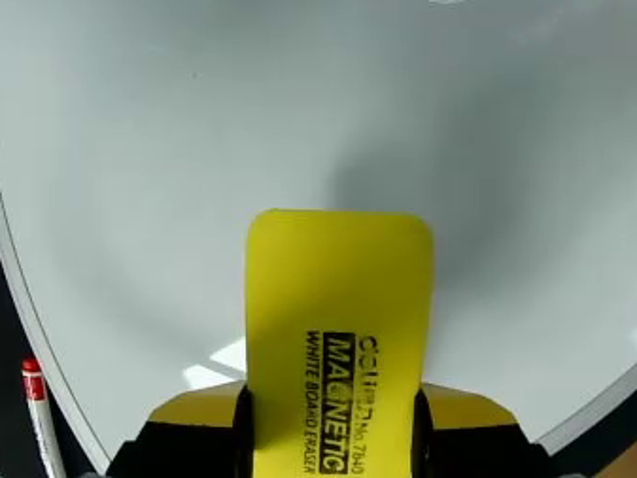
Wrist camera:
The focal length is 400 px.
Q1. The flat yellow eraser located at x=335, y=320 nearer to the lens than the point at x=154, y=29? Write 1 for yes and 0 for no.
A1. 1

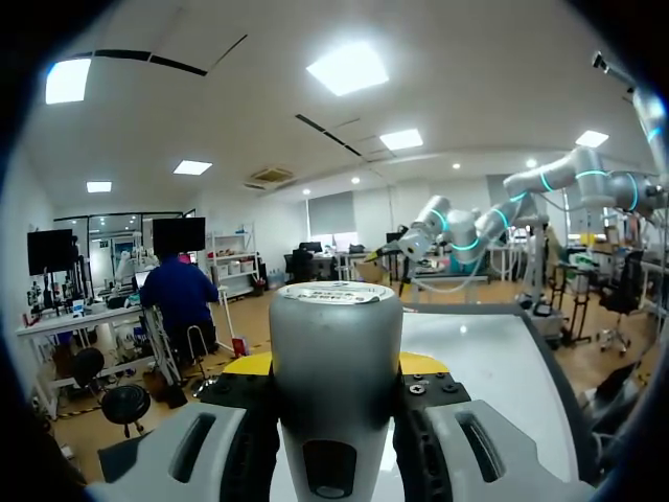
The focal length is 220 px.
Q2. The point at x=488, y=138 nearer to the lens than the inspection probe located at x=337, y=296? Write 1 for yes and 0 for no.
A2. 0

